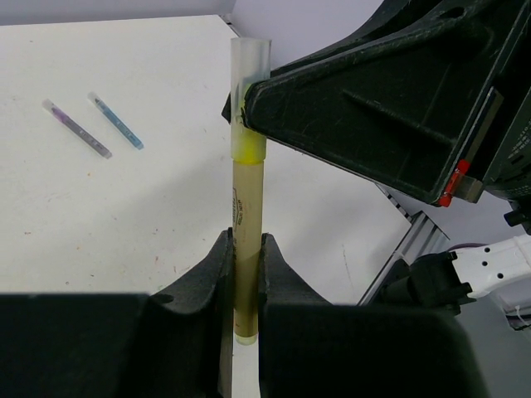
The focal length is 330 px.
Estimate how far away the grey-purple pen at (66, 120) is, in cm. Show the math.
Physical span ~ 12.8 cm
Edge pixels: (43, 101), (110, 157)
Apparent span = sqrt((110 - 43)**2 + (157 - 101)**2) = 87 px
Depth = focal length * physical span / apparent span = 330 * 12.8 / 87 = 48.6 cm
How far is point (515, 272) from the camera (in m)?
0.404
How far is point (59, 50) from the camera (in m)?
0.528
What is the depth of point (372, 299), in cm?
55.3
